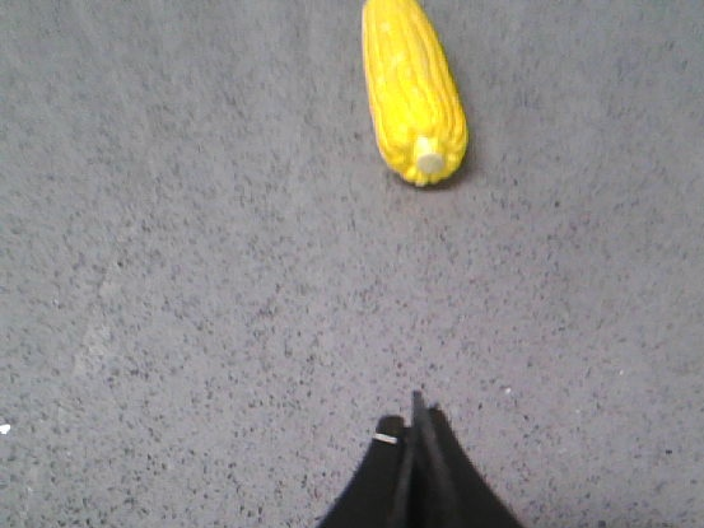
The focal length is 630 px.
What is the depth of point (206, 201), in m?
0.350
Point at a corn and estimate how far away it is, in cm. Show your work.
Position in the image: (416, 113)
Opposite edges: (370, 98), (453, 80)
Size in pixels = sqrt((453 - 370)^2 + (98 - 80)^2) = 85 px
Real size ≈ 4.8 cm
Depth = focal length * real size / size in pixels = 630 * 4.8 / 85 = 35.6 cm
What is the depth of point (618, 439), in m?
0.273
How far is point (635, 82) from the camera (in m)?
0.414
